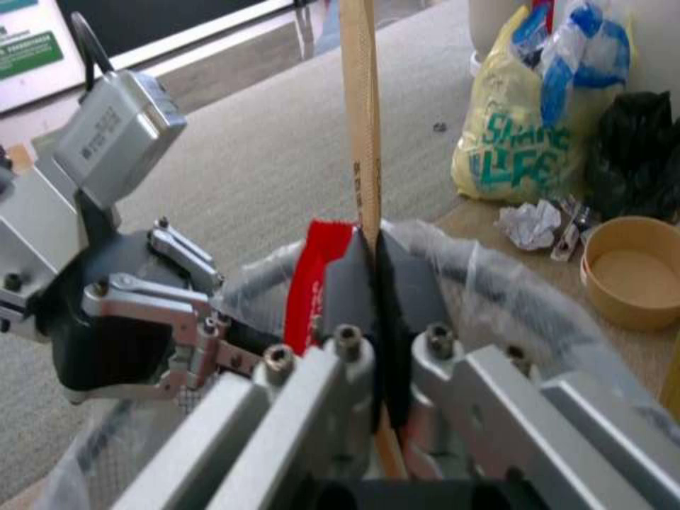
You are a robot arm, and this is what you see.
Prompt: ok so the surface at (223,224) and the surface at (431,40), which one is further away from the camera in this shot
Response: the surface at (431,40)

Prompt: Where along the depth axis is the surface at (529,209), counting from the camera in meters? Round it.
Response: 0.72 metres

Prompt: From where this photo was taken, how far away is the surface at (130,128) in meters? Round it.
Response: 0.14 metres

Prompt: in the picture how much farther away the surface at (49,78) is than the surface at (625,91)
In meters, please. Round it.
Response: 2.91 metres

Prompt: Quick check: how far is the surface at (529,209) from the surface at (625,91) in meters? Round it.
Response: 0.26 metres

Prompt: what depth is the surface at (142,129) at
In meters, please. Round it.
Response: 0.14 metres

Prompt: Measure the surface at (142,129) to the surface at (223,224), straight line. In meters, please. Round it.
Response: 0.97 metres

